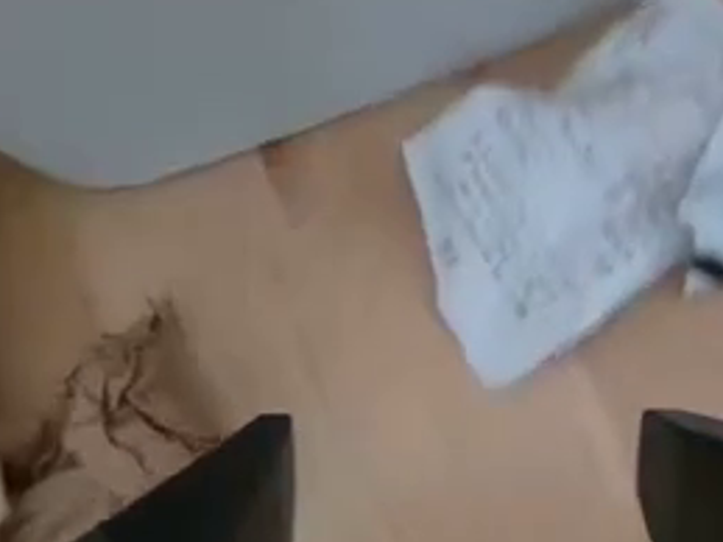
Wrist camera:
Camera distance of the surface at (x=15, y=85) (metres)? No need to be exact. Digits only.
0.15
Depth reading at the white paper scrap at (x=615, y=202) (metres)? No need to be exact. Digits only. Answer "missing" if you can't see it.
0.17
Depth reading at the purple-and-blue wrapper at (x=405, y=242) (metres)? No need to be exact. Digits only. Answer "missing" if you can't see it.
missing
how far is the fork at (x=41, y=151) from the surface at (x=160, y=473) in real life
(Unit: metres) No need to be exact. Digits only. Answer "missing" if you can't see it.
missing
